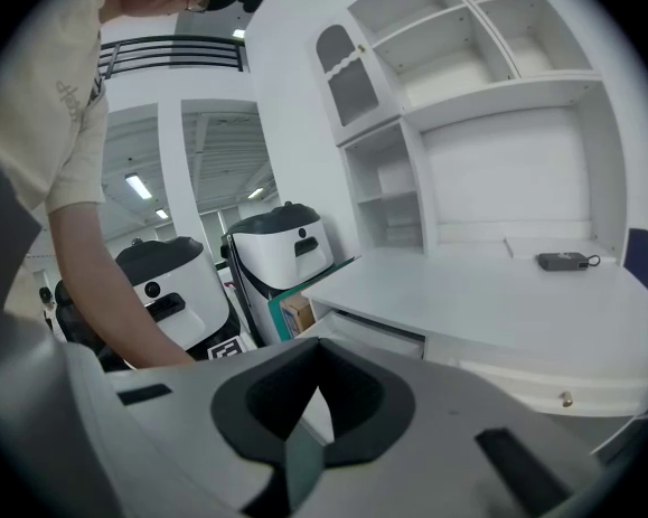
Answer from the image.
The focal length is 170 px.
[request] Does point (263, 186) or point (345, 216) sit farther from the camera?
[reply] point (263, 186)
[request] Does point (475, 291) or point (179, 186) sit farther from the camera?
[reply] point (179, 186)
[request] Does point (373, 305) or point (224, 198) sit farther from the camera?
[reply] point (224, 198)
